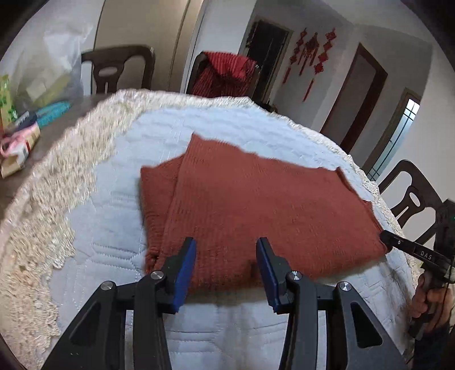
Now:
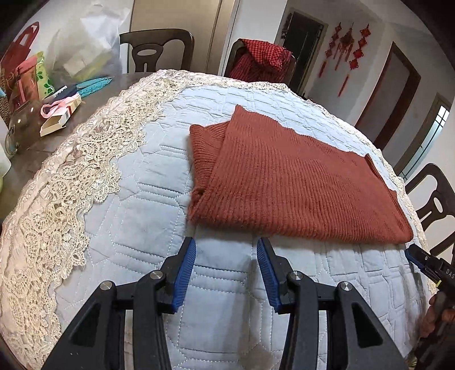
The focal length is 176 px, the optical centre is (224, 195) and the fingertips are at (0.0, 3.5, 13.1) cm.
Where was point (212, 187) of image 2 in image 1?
[166, 247]
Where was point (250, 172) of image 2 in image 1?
[208, 220]
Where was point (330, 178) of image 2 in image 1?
[299, 206]
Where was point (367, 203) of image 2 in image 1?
[341, 224]
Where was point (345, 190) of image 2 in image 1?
[316, 218]
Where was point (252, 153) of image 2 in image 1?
[209, 194]
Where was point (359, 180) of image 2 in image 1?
[331, 199]
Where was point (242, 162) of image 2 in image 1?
[199, 207]
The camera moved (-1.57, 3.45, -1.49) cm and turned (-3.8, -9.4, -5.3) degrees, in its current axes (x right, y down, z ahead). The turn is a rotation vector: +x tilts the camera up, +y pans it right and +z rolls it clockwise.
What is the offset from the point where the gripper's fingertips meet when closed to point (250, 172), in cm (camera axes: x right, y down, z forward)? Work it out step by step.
Match in image 1: (208, 220)
Lens distortion: small
With the camera's turn undone = (208, 220) rotated by (3.8, 9.4, 5.3) degrees = (235, 208)
Disparity in y = 208 − 172 = 36 px
Pixels from centre = 208 − 195 = 13 px
Depth = (focal length × move down − pixels from centre × move ahead) ÷ disparity = (176 × 3.45 − 13 × (-1.49)) ÷ 36 = (607.2 − (-19.37)) ÷ 36 = 626.57 ÷ 36 = 17.4 cm
Right of the camera = (x − centre x) × depth ÷ focal length = (250 − 224) × 17.4 ÷ 176 = 2.6 cm
Down from the camera = (y − centre y) × depth ÷ focal length = (172 − 195) × 17.4 ÷ 176 = -2.3 cm
Offset = (right, down, depth) − fingertips = (2.6, -2.3, 17.4) − (0.0, 3.5, 13.1) = (2.6, -5.8, 4.3) cm
Is that point where the fingertips would close? no
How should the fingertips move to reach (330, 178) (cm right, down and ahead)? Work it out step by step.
Match in image 1: (299, 206)
Lens distortion: too large to triangulate
Depth by eye ≈ 19.5 cm
Right of the camera ≈ 13.5 cm
Down from the camera ≈ -2.2 cm
Offset = (right, down, depth) − fingertips = (13.5, -2.2, 19.5) − (0.0, 3.5, 13.1) = (13.5, -5.7, 6.4) cm
Is that point where the fingertips would close? no
